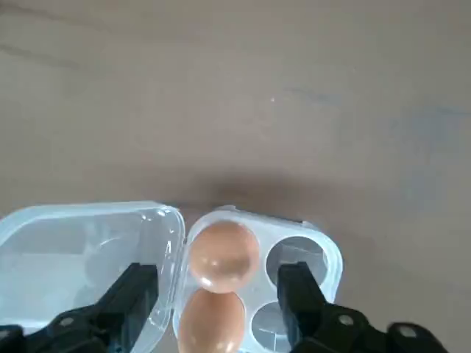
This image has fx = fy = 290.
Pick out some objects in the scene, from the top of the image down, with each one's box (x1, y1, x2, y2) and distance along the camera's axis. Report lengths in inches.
clear plastic egg carton: [173, 206, 343, 353], 8.4 in
brown egg: [189, 221, 259, 293], 6.5 in
brown egg: [178, 289, 245, 353], 7.0 in

